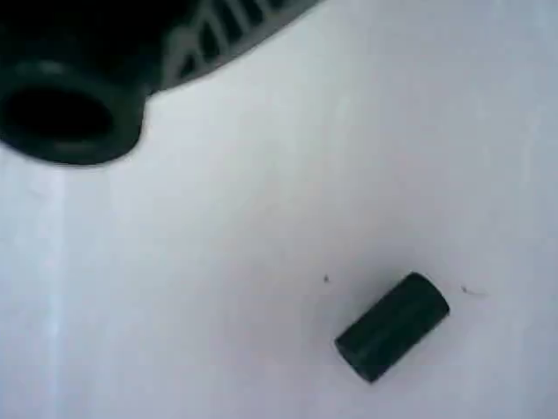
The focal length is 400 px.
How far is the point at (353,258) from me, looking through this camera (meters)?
About 0.270 meters.
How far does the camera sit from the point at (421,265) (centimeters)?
Estimated at 26.7 centimeters.
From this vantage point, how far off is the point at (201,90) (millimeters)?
It's 287 millimeters away.
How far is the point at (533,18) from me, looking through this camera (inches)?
Somewhere near 11.0 inches.
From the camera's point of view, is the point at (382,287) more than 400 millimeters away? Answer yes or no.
no
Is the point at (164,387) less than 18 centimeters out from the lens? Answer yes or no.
no
